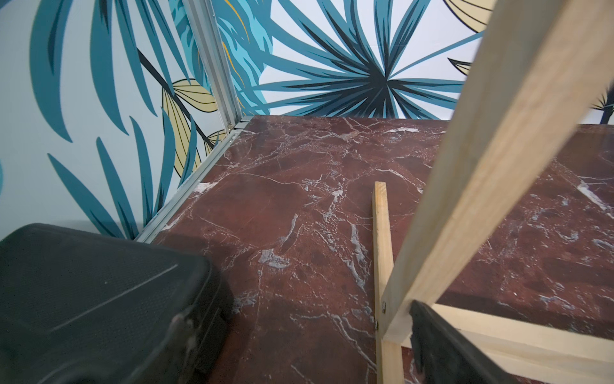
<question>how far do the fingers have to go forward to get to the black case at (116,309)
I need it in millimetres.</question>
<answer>approx. 20 millimeters</answer>
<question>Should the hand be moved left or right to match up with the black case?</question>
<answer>left</answer>
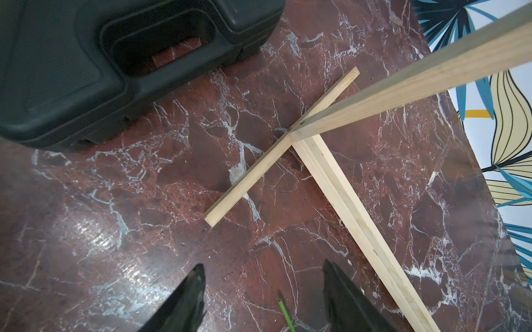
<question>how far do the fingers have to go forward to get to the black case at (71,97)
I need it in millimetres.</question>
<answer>approx. 58 millimeters</answer>
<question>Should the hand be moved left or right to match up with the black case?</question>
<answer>left</answer>
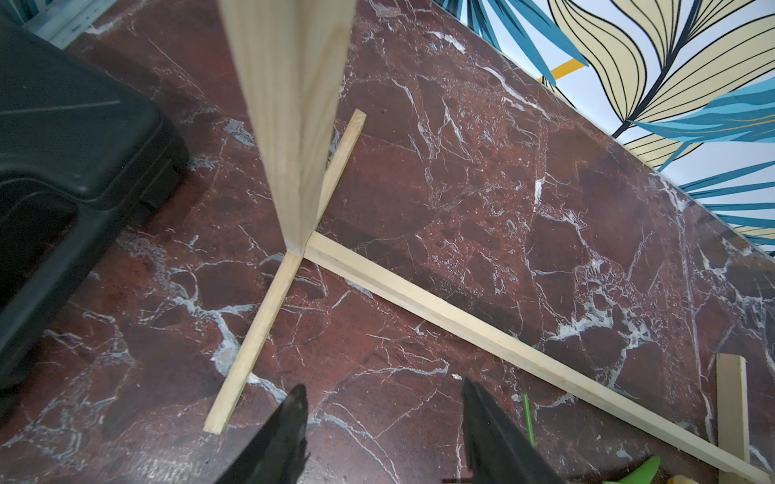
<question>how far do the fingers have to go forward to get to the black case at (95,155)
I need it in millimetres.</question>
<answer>approx. 101 millimeters</answer>
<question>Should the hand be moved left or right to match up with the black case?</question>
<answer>left</answer>
